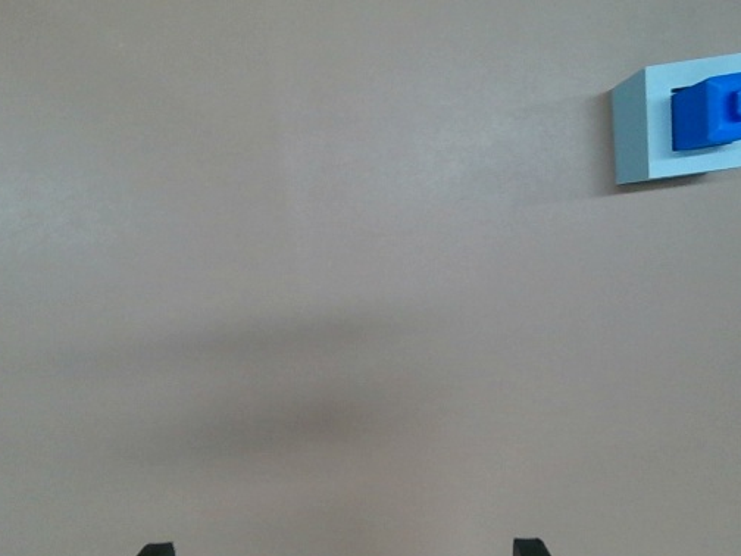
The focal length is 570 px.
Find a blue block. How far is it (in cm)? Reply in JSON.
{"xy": [724, 109], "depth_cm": 42.3}
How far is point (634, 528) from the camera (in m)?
0.634
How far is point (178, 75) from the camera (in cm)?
54.8
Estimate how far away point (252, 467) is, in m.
0.633
